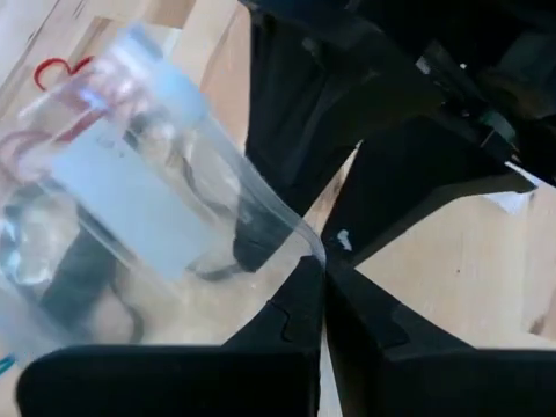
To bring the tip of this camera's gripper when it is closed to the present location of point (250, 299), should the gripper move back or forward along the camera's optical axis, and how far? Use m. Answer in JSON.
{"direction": "forward", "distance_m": 0.144}

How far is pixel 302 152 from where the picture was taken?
3.86 inches

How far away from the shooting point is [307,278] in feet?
0.289

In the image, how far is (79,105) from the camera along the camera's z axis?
0.313 metres

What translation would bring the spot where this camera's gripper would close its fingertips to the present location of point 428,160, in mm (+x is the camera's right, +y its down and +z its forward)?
(42, -37, 22)

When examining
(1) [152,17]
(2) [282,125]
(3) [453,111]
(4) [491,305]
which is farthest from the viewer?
(1) [152,17]

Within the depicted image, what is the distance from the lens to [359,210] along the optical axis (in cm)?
14.2

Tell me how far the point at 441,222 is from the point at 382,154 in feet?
0.498

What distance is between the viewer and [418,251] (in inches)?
10.30

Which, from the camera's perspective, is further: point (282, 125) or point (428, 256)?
point (428, 256)

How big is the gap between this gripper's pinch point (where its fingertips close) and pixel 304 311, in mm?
39

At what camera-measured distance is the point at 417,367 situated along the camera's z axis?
42 mm

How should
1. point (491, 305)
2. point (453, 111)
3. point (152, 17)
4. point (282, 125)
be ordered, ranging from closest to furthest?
point (282, 125) < point (453, 111) < point (491, 305) < point (152, 17)

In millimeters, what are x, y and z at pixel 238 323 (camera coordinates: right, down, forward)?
(-27, 76, 248)

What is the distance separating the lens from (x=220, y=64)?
0.328 m

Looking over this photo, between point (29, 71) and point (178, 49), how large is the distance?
0.134 metres

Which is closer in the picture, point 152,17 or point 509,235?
point 509,235

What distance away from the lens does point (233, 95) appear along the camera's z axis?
1.032 ft

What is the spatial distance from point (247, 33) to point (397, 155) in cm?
25.4

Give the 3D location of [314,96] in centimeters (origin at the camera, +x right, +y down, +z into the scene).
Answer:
(0.9, -2.9, 9.6)

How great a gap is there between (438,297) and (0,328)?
0.296 m

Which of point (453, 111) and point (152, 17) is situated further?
point (152, 17)

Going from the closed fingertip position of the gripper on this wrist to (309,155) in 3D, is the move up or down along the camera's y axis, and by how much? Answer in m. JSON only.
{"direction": "up", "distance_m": 0.034}

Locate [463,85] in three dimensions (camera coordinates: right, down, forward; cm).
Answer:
(5.8, -3.9, 11.7)

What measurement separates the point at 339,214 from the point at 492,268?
0.169 metres

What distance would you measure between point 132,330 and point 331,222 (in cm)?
17.1

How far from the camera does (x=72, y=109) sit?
0.313 metres
